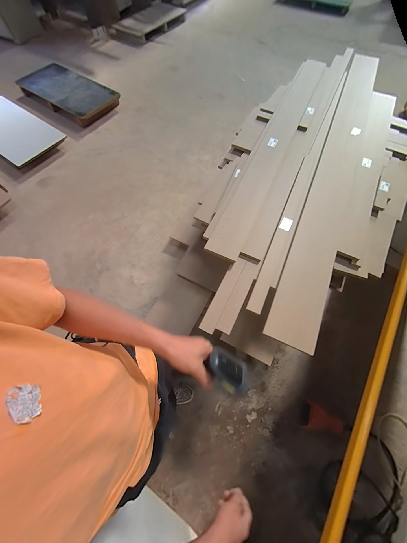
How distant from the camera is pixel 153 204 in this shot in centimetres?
188.2

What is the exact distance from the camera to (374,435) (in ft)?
4.008

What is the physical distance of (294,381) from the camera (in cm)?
136.0

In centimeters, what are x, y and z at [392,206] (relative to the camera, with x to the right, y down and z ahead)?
(90.4, -31.1, 95.3)

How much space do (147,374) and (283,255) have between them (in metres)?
0.640

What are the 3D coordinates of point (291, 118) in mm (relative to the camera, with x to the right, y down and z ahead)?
(469, -813, 1062)

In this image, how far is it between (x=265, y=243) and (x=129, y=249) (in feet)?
4.275

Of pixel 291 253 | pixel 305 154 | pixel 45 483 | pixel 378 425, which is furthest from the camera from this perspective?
pixel 378 425

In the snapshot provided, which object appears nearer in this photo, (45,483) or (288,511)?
(45,483)

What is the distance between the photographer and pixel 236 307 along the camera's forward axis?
72.7 cm

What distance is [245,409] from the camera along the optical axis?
4.095ft

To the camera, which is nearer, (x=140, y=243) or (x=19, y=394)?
(x=19, y=394)

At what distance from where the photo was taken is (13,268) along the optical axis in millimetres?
283

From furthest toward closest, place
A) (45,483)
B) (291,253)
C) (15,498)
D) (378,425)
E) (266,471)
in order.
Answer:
1. (378,425)
2. (266,471)
3. (291,253)
4. (45,483)
5. (15,498)

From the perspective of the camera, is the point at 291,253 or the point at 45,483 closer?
the point at 45,483

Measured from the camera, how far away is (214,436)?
1.190 meters

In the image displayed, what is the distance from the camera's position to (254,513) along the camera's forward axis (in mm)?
1089

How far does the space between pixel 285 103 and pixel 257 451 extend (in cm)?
200.4

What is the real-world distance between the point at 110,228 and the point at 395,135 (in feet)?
6.792

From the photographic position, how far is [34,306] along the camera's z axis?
27.2cm

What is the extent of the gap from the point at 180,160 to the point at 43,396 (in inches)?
91.72

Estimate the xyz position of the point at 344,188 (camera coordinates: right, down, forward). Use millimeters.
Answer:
(665, -392, 940)

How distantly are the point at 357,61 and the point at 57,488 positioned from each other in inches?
90.85
